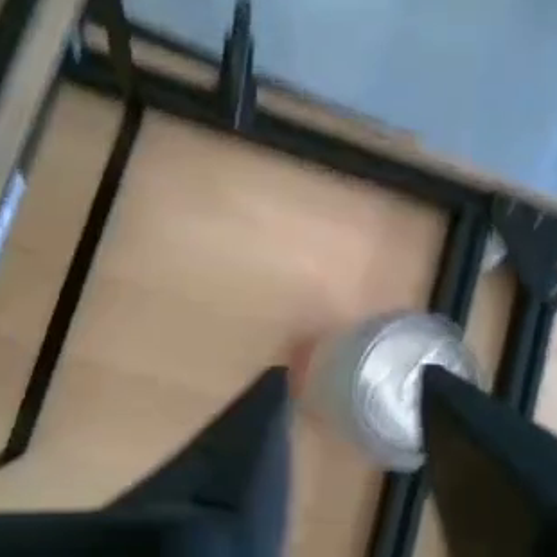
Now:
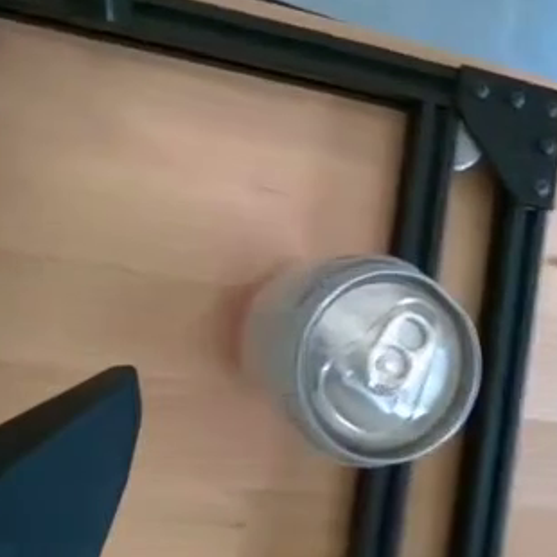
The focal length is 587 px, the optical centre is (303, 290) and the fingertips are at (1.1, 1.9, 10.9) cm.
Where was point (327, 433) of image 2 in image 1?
[369, 434]
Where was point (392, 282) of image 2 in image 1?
[428, 335]
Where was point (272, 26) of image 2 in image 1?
[356, 142]
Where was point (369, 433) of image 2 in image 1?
[401, 440]
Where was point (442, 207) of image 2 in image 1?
[471, 291]
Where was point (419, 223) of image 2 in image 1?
[451, 302]
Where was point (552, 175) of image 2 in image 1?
out of view
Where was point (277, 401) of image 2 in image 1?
[333, 410]
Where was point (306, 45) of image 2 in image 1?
[380, 158]
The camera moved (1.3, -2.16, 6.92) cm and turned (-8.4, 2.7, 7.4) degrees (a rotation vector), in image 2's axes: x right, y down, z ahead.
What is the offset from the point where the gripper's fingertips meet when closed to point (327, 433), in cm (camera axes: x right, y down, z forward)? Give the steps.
Same point in image 1: (369, 434)
Lens distortion: small
With the camera's turn undone = (369, 434) rotated by (8.4, -2.7, -7.4) degrees = (352, 337)
Parallax in y = 337 - 433 = -96 px
Pixels from centre = 337 - 290 = 47 px
Depth = (focal length * move down - pixels from centre * move ahead) / parallax = (587 * (-2.16) - 47 * 6.92) / (-96) = (-1267.92 - 325.24) / (-96) = -1593.16 / (-96) = 16.6 cm
Right of the camera = (x - centre x) * depth / focal length = (327 - 303) * 16.6 / 587 = 0.7 cm
Down from the camera = (y - centre y) * depth / focal length = (433 - 290) * 16.6 / 587 = 4.0 cm
Offset = (right, down, depth) - fingertips = (0.7, 4.0, 16.6) - (1.1, 1.9, 10.9) = (-0.4, 2.1, 5.7) cm
If I closed now, would that point be between the fingertips? no
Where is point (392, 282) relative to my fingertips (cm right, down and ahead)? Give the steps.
Same point in image 1: (428, 335)
Lens distortion: small
With the camera's turn undone = (428, 335) rotated by (8.4, -2.7, -7.4) degrees = (399, 234)
Parallax in y = 234 - 282 = -48 px
Pixels from centre = 234 - 290 = -56 px
Depth = (focal length * move down - pixels from centre * move ahead) / parallax = (587 * (-2.16) - (-56) * 6.92) / (-48) = (-1267.92 - (-387.52)) / (-48) = -880.4 / (-48) = 18.3 cm
Right of the camera = (x - centre x) * depth / focal length = (392 - 303) * 18.3 / 587 = 2.8 cm
Down from the camera = (y - centre y) * depth / focal length = (282 - 290) * 18.3 / 587 = -0.2 cm
Offset = (right, down, depth) - fingertips = (2.8, -0.2, 18.3) - (1.1, 1.9, 10.9) = (1.7, -2.1, 7.4) cm
If I closed now, would that point be between the fingertips? no
